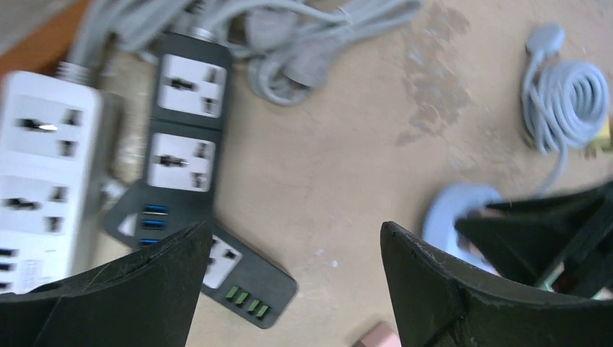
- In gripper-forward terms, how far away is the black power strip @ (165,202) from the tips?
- about 4.0 cm
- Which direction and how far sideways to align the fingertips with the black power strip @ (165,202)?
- 8.6 cm to the left
